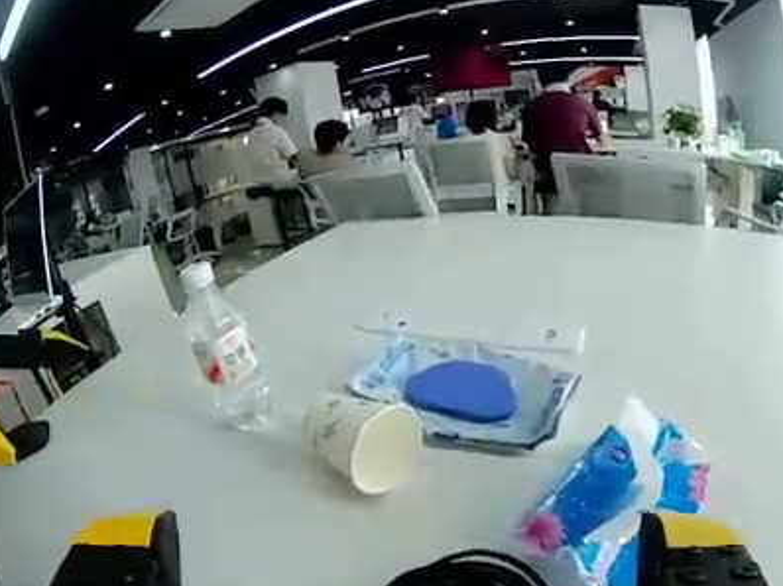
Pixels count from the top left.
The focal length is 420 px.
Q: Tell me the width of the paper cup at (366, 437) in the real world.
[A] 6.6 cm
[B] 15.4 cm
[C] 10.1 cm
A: [A]
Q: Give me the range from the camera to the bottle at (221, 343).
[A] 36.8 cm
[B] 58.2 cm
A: [A]
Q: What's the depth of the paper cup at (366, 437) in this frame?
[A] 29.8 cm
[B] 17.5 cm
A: [A]
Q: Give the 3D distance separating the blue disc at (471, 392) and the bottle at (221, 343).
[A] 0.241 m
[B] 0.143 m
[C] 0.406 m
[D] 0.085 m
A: [A]
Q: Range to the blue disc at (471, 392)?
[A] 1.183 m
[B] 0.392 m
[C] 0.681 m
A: [B]
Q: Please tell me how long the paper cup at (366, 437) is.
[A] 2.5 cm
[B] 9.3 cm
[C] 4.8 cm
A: [B]
